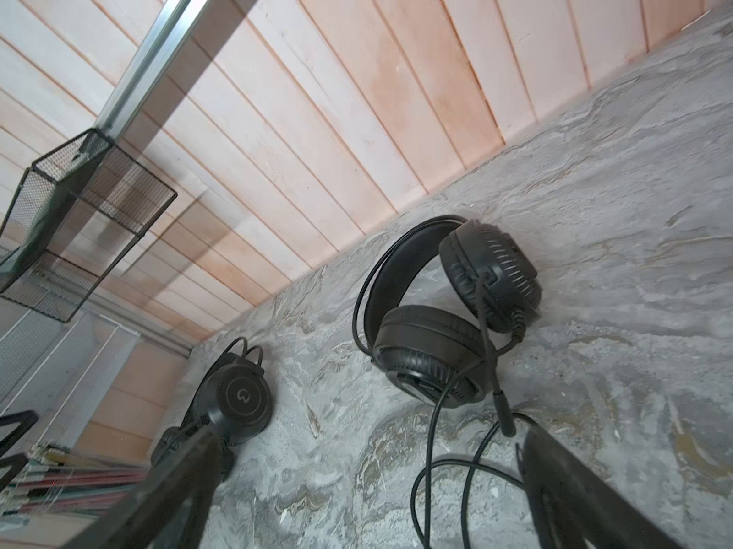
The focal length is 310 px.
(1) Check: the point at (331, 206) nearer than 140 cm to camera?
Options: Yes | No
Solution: Yes
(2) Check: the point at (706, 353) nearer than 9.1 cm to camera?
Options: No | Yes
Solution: No
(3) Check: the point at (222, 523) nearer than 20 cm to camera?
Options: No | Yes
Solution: No
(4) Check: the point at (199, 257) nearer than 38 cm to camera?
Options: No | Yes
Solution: No
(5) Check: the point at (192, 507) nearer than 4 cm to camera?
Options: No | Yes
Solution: No
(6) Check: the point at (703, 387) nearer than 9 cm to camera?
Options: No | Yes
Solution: No
